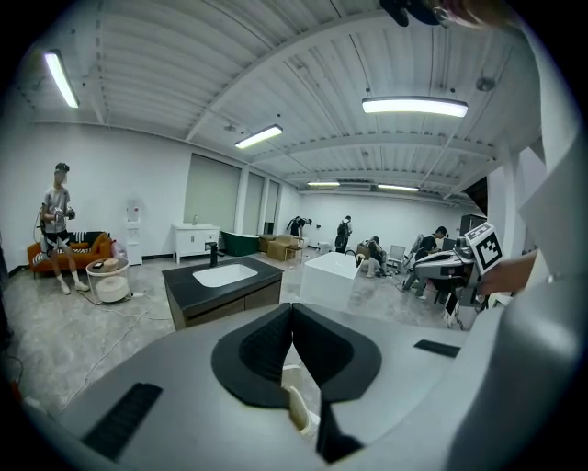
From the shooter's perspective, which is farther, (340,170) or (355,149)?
(340,170)

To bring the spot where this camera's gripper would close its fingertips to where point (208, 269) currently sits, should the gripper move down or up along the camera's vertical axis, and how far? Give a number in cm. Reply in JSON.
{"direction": "down", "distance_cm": 19.3}

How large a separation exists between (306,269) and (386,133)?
104.67 inches

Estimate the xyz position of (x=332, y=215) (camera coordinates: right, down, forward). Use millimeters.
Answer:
(1624, -846, 5484)

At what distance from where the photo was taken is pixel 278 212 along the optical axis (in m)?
5.319

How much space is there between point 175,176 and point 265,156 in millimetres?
2241

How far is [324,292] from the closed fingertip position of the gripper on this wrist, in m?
1.890

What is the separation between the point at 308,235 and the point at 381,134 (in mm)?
4678

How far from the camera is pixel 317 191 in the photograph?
5.487 m

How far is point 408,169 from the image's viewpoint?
9.000ft

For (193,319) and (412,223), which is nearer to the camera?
(193,319)

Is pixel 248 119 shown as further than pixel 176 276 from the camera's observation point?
Yes

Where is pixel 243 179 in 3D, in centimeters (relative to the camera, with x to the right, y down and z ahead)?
(-144.5, -169.9, 386.3)

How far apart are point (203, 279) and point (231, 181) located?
3607 mm

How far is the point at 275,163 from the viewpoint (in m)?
3.981

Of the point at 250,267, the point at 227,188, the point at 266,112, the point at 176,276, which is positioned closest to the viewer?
the point at 176,276

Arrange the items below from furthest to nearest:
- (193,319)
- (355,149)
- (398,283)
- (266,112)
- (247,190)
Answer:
1. (247,190)
2. (398,283)
3. (355,149)
4. (266,112)
5. (193,319)

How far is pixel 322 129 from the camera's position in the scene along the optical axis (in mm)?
2129

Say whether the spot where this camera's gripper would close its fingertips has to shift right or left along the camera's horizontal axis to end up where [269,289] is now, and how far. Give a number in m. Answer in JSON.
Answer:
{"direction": "left", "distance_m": 0.178}

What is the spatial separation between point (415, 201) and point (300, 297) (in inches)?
195.31

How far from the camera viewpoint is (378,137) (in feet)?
6.097

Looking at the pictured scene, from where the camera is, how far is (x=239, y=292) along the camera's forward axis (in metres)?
0.753

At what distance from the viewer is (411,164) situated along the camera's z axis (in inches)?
96.93

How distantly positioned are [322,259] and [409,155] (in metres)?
2.891

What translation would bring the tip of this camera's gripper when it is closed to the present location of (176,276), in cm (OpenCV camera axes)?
(-73.6, 19.9, 60.0)

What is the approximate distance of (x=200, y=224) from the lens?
292.6 centimetres

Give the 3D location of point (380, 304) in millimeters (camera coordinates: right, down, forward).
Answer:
(1504, 1148, 1984)
